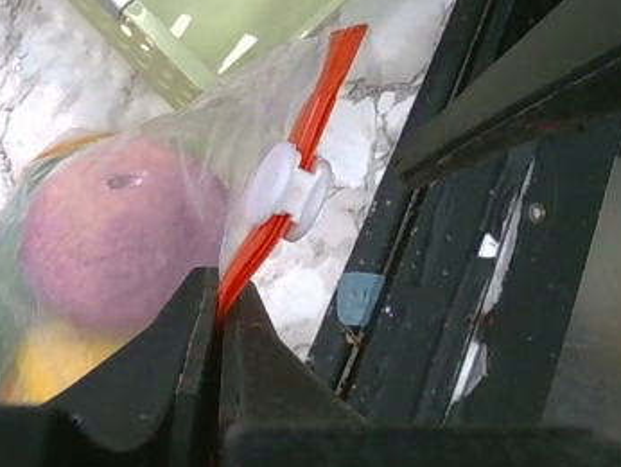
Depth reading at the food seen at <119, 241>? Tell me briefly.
About 0.217 m from the camera.
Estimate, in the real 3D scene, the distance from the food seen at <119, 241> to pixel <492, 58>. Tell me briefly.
Estimated: 0.344 m.
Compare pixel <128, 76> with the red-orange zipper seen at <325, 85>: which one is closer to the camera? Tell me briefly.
Going with the red-orange zipper seen at <325, 85>.
